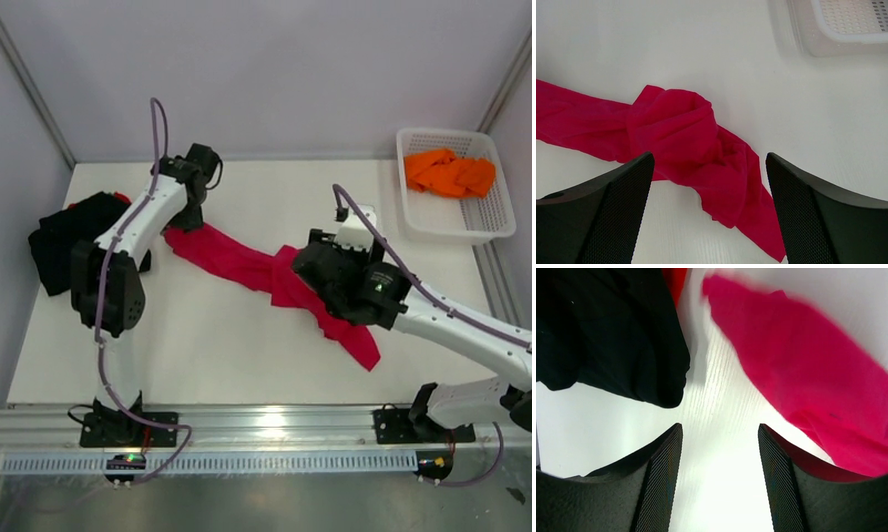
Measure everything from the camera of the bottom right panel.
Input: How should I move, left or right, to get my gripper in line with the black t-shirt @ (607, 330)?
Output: left
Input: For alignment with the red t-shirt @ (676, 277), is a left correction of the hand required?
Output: yes
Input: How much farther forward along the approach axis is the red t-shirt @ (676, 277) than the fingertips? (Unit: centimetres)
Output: 15.7 cm
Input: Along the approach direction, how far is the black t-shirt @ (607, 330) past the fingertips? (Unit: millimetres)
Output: 101 mm
